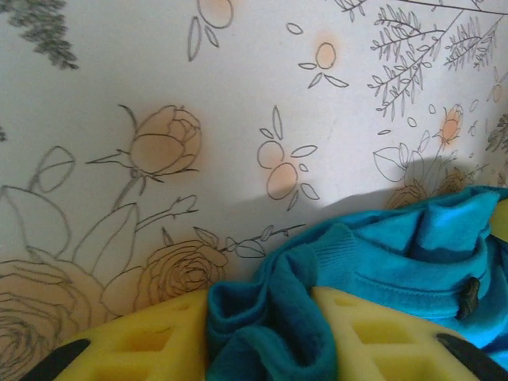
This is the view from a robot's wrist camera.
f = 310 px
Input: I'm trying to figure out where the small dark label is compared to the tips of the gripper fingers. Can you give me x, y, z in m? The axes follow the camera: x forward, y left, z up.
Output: (0.034, -0.088, -0.009)
